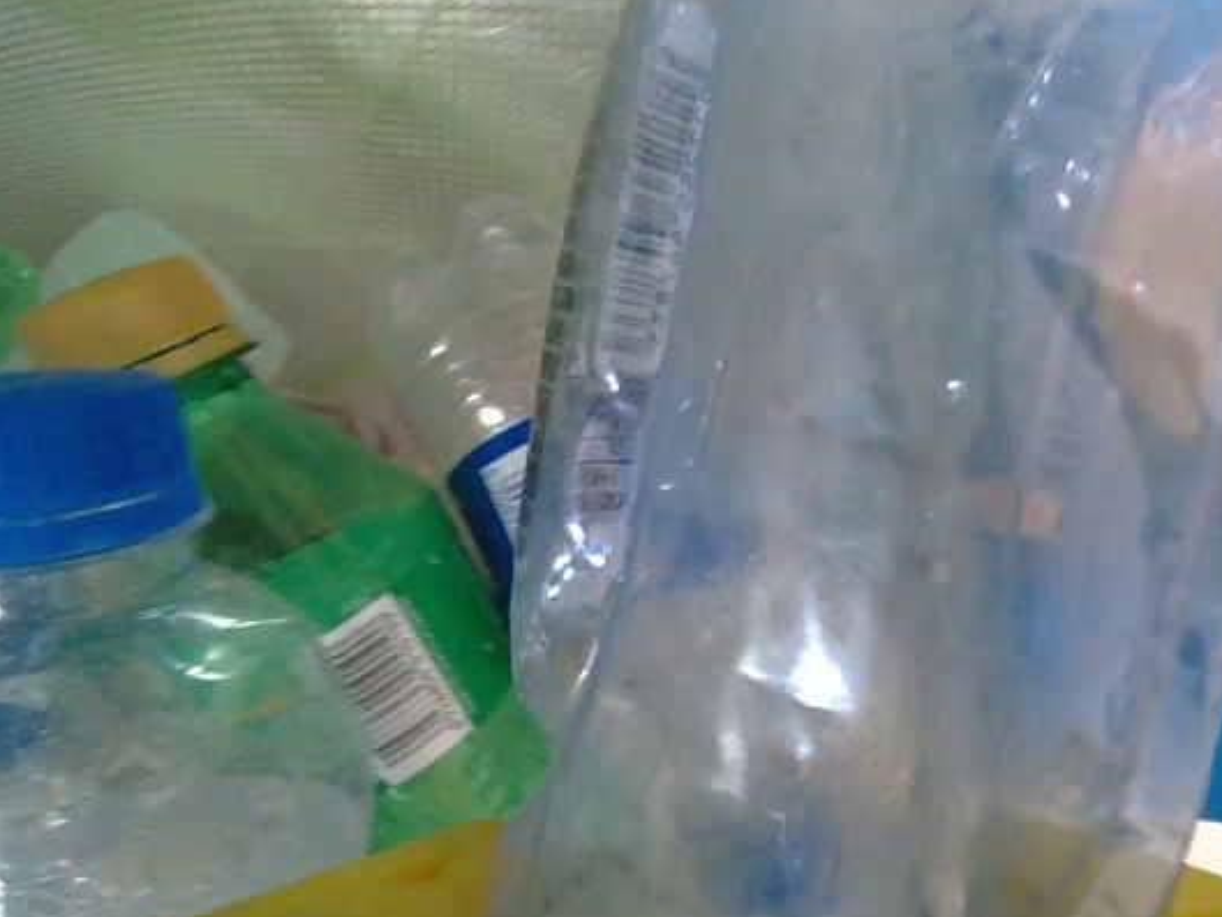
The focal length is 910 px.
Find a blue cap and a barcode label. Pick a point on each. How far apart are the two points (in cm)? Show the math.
Blue cap: pixel (84, 465), depth ~ 10.2 cm
Barcode label: pixel (403, 691), depth ~ 15.3 cm
Offset across the image ~ 3.9 cm
Depth offset = 15.3 - 10.2 = 5.1 cm
Total distance = sqrt(offset across the image**2 + depth offset**2) = sqrt(3.9**2 + 5.1**2) = 6.4 cm
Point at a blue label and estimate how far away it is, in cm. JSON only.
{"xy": [488, 470], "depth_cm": 16.8}
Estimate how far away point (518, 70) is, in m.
0.174
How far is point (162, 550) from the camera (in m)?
0.115
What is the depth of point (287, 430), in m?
0.155
